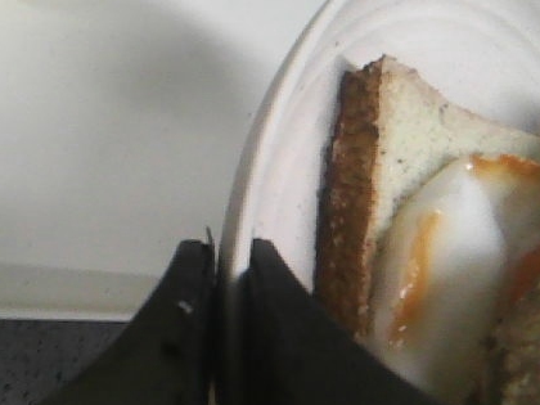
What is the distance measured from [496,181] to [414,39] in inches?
1.89

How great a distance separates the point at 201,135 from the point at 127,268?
8.8 centimetres

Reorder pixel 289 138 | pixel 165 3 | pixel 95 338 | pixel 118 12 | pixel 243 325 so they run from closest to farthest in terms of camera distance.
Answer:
pixel 243 325
pixel 289 138
pixel 95 338
pixel 118 12
pixel 165 3

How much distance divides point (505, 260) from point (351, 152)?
5.2cm

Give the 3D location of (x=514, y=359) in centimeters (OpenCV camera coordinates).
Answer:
(5.7, 3.6, 15.8)

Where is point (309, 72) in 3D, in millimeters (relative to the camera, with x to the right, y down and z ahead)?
(10, -33, 160)

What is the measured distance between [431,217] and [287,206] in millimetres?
38

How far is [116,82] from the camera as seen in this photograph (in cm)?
29.0

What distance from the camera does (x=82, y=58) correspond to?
27.6 cm

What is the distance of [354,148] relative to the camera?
16.8 cm

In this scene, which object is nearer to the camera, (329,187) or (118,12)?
(329,187)

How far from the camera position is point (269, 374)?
86mm

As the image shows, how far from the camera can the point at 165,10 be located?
326 mm

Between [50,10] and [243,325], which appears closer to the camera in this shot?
[243,325]

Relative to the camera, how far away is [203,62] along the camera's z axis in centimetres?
34.4

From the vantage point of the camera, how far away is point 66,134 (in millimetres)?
263

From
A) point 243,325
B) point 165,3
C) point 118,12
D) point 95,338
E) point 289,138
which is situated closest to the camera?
point 243,325

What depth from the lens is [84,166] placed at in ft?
0.880

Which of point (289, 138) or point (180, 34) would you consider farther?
point (180, 34)

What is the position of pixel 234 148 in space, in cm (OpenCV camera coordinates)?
(-2.0, -3.0, 35.3)

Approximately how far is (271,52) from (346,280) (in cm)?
26.4

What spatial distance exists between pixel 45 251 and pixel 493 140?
168 millimetres

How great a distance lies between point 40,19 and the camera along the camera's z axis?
26.1cm
